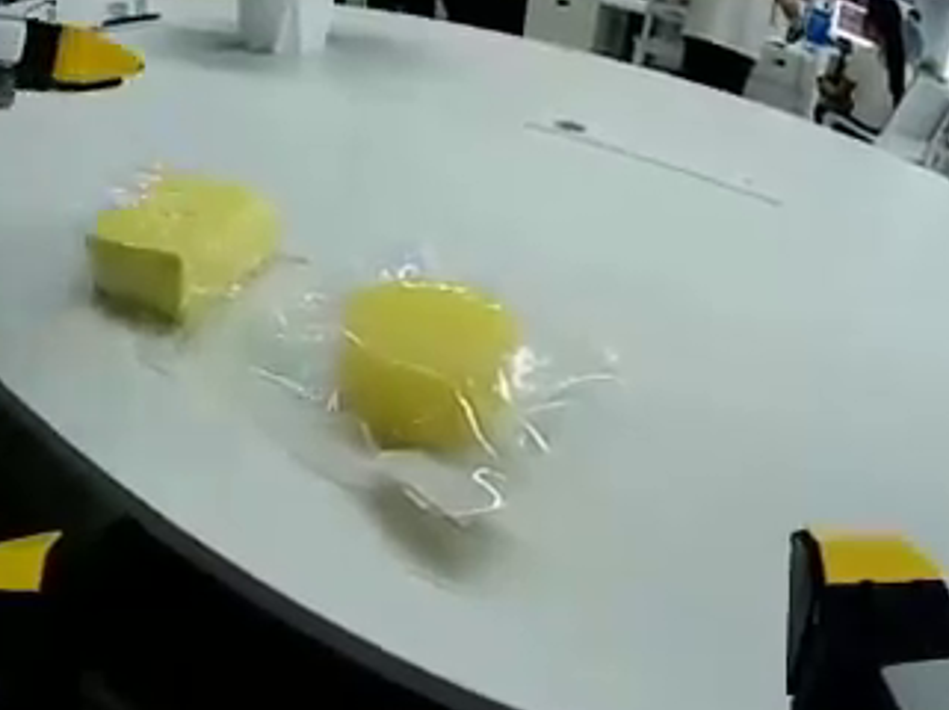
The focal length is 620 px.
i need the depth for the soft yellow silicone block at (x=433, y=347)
Approx. 25.0 cm.

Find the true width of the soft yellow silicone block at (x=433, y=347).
Approx. 7.0 cm.

